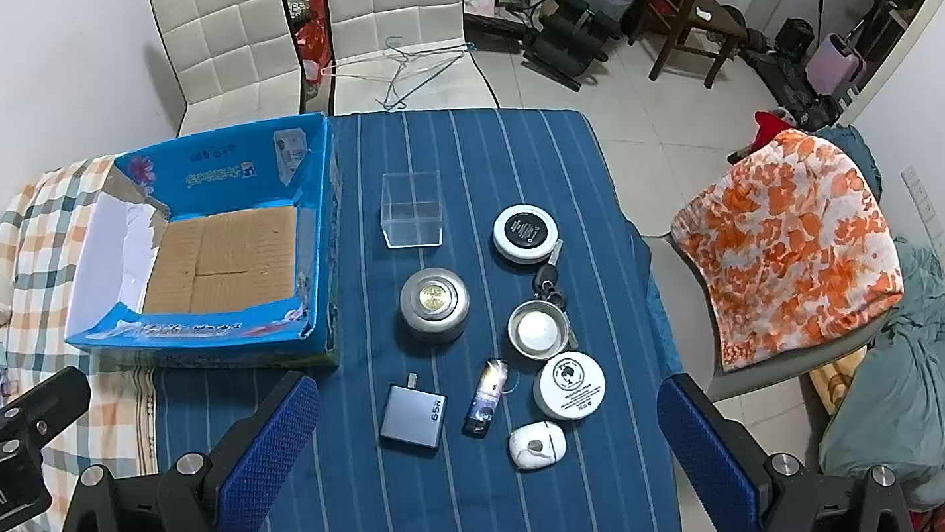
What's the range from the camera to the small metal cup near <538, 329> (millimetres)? 407
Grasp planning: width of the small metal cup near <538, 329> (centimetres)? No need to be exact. 6
